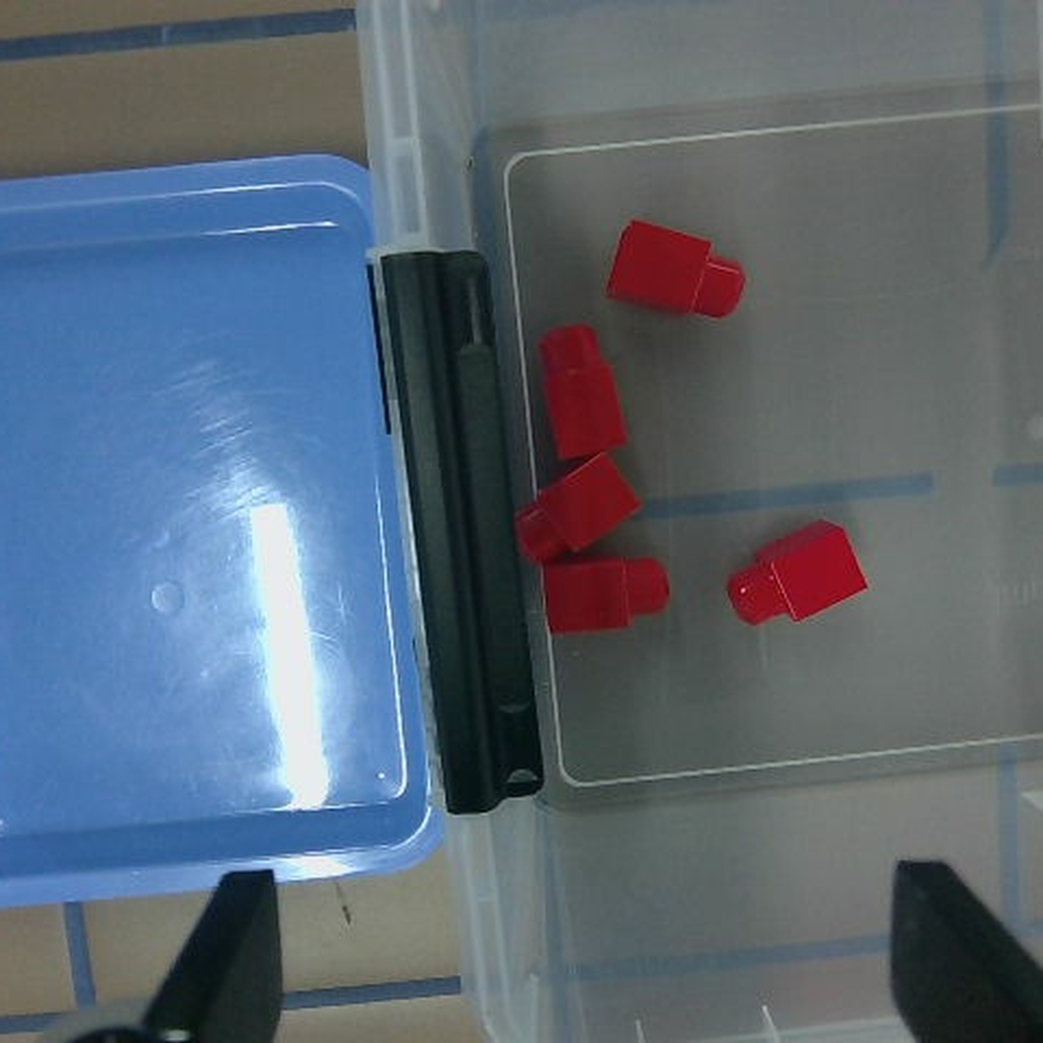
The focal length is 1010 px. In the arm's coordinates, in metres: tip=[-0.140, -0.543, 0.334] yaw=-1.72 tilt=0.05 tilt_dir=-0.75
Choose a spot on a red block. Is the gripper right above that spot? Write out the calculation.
Red block: at (802, 574)
Spot straight below the gripper: (529, 666)
Offset right in the image ≈ 0.131 m
Offset up in the image ≈ 0.012 m
Image right, in the arm's axes = (cos(yaw), sin(yaw)) = (cos(-1.72), sin(-1.72)) = (-0.149, -0.989)
Image up, in the arm's axes = (-sin(yaw), cos(yaw)) = (0.989, -0.149)
Move = offset right * image right + offset up * image up = 0.131 * (-0.149, -0.989) + 0.012 * (0.989, -0.149) = (-0.008, -0.131) m
Goal = tip + move = (-0.140, -0.543) + (-0.008, -0.131) = (-0.148, -0.674) m
Distance to move = sqrt((-0.008)^2 + (-0.131)^2) = 0.131 m
Lined up (within 0.02 m)? 0.131 >= 0.02, so no
